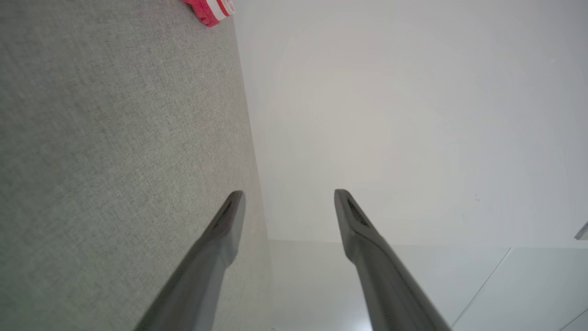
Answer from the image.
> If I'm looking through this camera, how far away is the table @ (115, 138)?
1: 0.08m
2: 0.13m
2
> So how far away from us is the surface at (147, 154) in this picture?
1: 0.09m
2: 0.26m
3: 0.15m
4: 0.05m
3
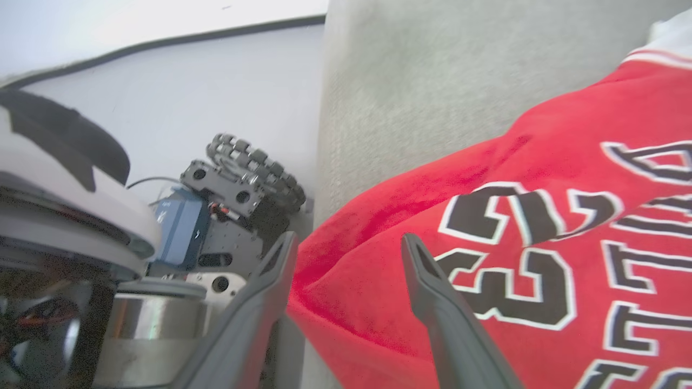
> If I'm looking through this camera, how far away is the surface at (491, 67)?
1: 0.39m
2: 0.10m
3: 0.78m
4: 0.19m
4
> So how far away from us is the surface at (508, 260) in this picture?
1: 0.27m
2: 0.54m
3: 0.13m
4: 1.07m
3
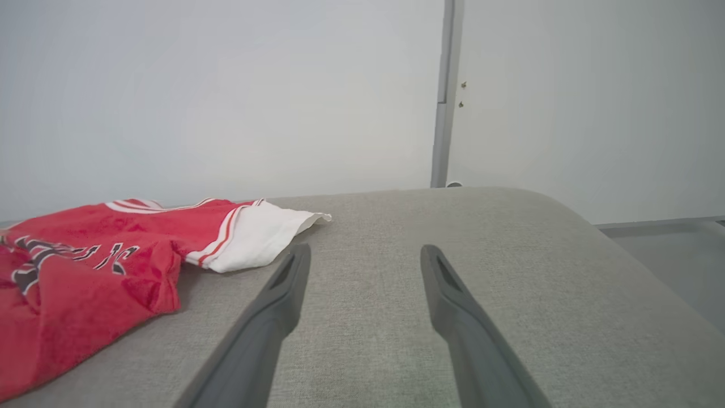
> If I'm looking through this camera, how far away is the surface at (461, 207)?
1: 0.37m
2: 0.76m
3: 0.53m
1
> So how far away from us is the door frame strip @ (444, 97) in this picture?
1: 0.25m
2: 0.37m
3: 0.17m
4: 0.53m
4
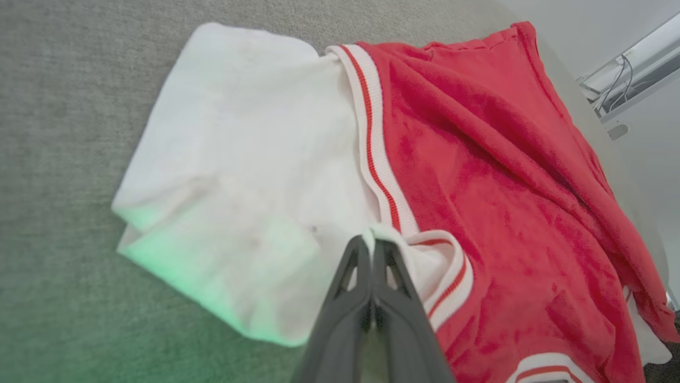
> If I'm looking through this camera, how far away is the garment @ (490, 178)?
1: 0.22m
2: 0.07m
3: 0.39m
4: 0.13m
1
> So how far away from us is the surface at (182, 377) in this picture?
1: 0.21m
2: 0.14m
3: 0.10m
3
